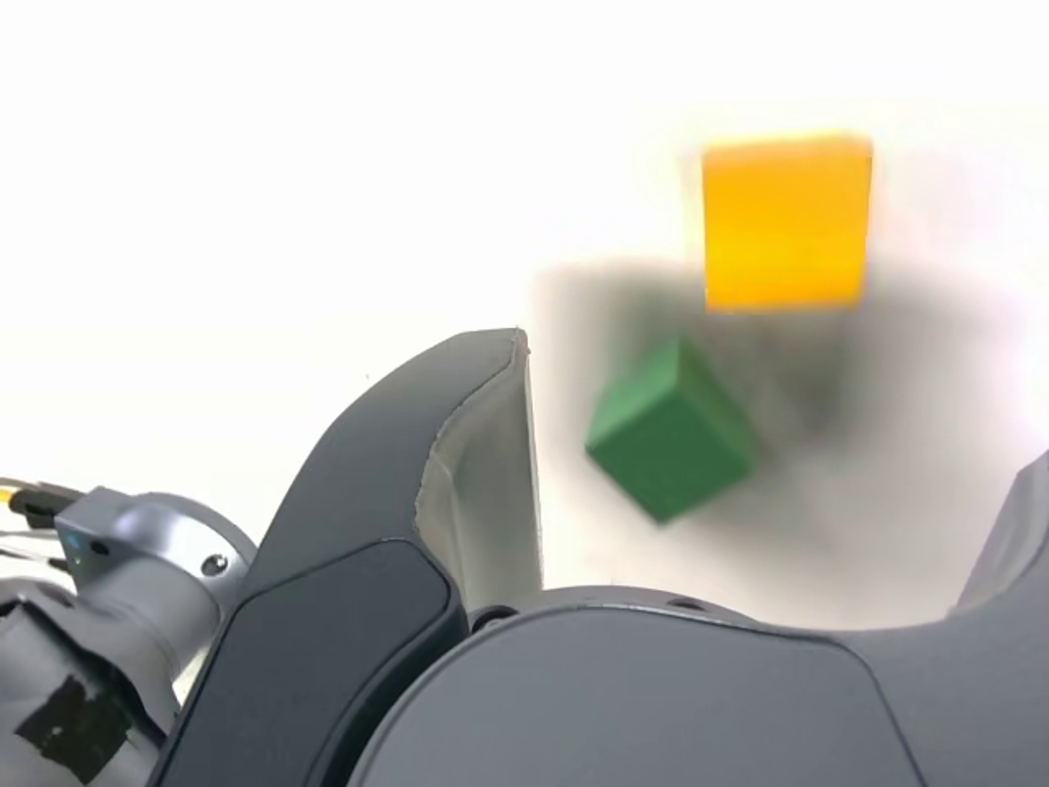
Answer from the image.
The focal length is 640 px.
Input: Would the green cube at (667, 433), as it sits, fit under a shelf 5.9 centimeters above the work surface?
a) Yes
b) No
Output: a
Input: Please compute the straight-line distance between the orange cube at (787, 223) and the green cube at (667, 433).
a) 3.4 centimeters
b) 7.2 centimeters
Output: b
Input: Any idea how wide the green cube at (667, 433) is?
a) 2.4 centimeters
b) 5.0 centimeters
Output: b
